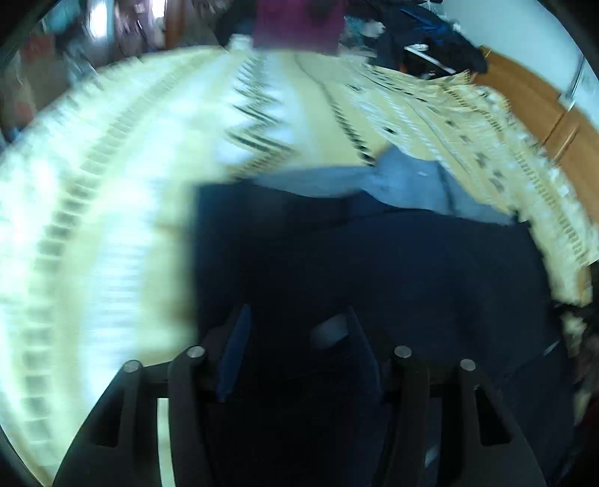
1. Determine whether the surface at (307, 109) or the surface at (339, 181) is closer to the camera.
surface at (339, 181)
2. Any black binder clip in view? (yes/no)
no
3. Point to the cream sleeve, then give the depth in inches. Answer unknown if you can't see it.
unknown
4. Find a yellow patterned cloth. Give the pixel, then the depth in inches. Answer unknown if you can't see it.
(112, 187), 7.4 inches
